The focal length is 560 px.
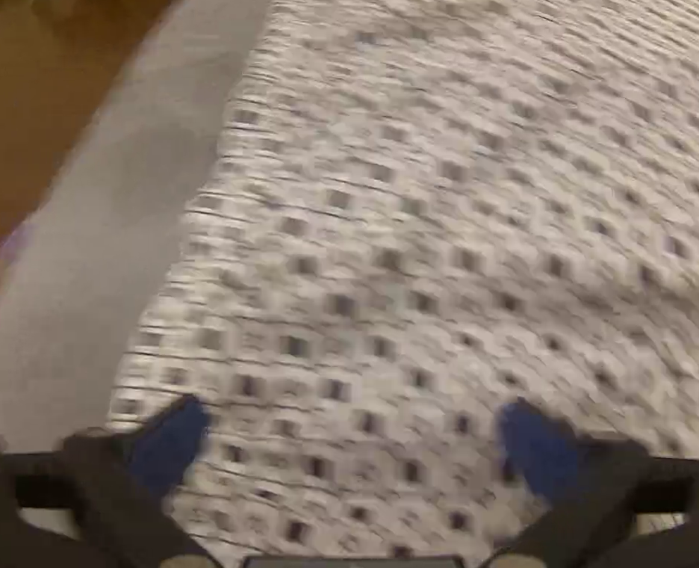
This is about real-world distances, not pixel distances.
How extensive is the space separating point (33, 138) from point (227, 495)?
1.395 m

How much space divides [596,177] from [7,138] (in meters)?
1.531

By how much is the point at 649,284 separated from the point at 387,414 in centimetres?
9.7

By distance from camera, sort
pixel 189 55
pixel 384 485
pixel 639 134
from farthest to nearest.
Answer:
pixel 189 55
pixel 639 134
pixel 384 485

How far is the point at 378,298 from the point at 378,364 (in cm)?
2.4

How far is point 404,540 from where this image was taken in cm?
14.2

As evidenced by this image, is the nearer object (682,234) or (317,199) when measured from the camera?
(682,234)

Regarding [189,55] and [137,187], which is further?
[189,55]

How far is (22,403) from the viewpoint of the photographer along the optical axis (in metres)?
0.195

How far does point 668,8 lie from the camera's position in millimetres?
250

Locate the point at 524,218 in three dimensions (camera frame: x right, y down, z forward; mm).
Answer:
(63, -23, 192)

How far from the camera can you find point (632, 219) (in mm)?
182

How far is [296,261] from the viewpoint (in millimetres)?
202

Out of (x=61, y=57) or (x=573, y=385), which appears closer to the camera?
(x=573, y=385)

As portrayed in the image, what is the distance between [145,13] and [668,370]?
66.26 inches

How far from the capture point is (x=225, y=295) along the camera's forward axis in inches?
7.91

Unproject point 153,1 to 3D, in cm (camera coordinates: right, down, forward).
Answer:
(-59.8, -85.8, 147.1)

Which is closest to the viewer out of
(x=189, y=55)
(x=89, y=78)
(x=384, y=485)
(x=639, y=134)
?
(x=384, y=485)

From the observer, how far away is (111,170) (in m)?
0.261

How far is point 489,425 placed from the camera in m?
0.154

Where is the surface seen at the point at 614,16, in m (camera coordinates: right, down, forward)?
(0.142, -0.144, 0.252)

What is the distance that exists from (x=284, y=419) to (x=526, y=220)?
10.8 cm

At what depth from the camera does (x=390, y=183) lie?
21.4cm
